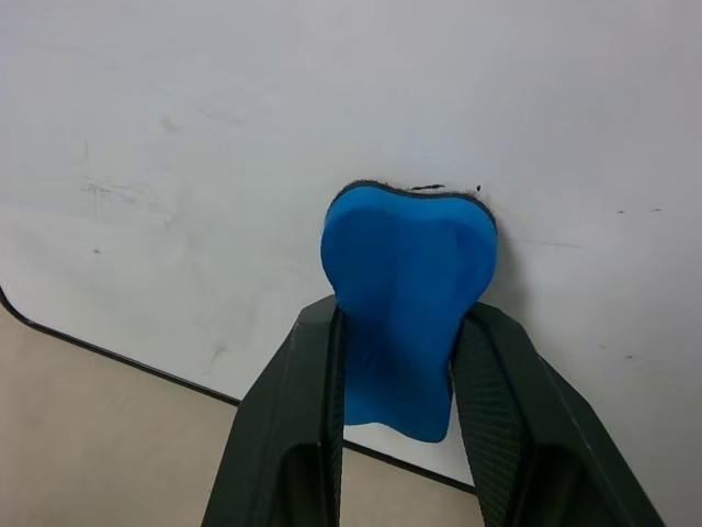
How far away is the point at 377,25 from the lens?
0.077 m

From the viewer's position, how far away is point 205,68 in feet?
0.301

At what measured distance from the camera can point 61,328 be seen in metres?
0.170

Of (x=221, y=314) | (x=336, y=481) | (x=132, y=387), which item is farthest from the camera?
(x=132, y=387)

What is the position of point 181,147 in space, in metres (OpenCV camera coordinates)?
(-0.040, -0.028, 0.104)

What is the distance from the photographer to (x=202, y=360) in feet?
0.486

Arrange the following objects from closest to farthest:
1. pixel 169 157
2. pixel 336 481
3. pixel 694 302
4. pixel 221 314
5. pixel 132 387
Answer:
pixel 336 481
pixel 694 302
pixel 169 157
pixel 221 314
pixel 132 387

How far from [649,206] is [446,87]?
44 millimetres

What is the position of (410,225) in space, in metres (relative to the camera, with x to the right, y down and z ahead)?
(0.012, -0.007, 0.081)

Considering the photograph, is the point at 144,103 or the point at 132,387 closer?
the point at 144,103

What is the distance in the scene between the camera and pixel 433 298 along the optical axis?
84 millimetres

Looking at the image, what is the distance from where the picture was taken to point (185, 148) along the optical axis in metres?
0.104

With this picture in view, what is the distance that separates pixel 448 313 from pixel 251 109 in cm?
6.0

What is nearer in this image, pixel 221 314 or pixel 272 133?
pixel 272 133

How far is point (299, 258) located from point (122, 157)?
53mm

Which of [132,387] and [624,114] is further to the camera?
[132,387]

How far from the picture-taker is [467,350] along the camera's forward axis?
84mm

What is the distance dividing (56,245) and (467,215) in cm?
13.0

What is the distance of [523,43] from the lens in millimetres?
73

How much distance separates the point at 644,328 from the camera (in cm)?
9.3

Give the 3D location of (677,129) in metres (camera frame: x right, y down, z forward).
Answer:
(0.057, -0.023, 0.073)

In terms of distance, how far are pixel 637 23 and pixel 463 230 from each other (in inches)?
1.65

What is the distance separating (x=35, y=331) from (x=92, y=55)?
12.8 centimetres
